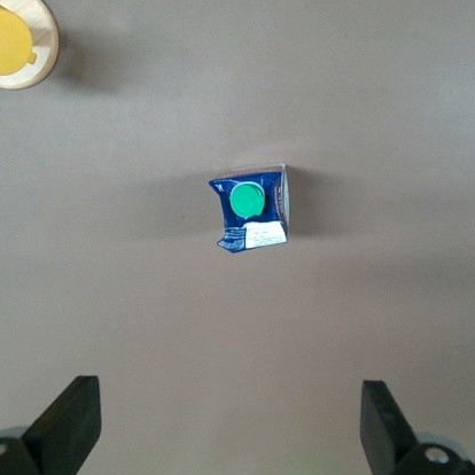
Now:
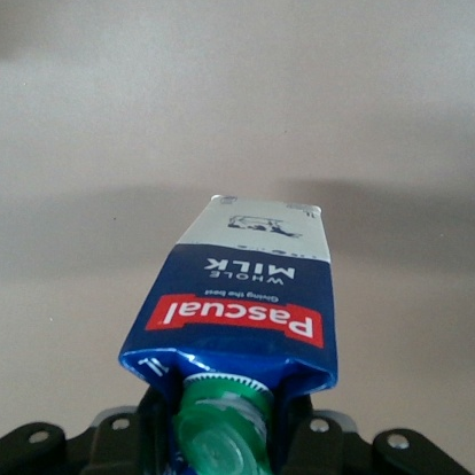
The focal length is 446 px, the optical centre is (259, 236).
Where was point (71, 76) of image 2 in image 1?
[160, 107]
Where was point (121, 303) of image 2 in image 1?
[182, 285]
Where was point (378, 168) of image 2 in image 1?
[388, 180]
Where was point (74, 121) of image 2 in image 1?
[158, 140]
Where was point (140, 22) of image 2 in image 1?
[215, 70]
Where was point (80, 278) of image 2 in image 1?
[151, 264]
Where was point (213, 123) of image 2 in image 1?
[265, 144]
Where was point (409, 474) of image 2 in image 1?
on the gripper
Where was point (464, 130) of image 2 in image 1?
[452, 153]
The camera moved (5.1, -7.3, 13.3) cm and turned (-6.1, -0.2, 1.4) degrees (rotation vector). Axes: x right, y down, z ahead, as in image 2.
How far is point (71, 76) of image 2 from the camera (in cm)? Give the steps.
In image 1: (160, 107)
Lens distortion: small
Without the rotation = (160, 107) rotated by (6.1, 0.2, -1.4) degrees = (154, 56)
Shift in x = 154 - 71 = 83 px
Pixels from centre = 154 - 259 = -105 px
Depth = (focal length × move right - pixels from centre × move ahead) / shift = (446 × 5.1 - (-105) × 13.3) / 83 = (2274.6 - (-1396.5)) / 83 = 3671.1 / 83 = 44.2 cm
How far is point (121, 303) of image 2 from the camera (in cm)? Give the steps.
In image 1: (182, 285)
Lens distortion: small
Without the rotation = (182, 285) rotated by (6.1, 0.2, -1.4) degrees = (185, 239)
Shift in x = 185 - 121 = 64 px
Pixels from centre = 185 - 259 = -74 px
Depth = (focal length × move right - pixels from centre × move ahead) / shift = (446 × 5.1 - (-74) × 13.3) / 64 = (2274.6 - (-984.2)) / 64 = 3258.8 / 64 = 50.9 cm
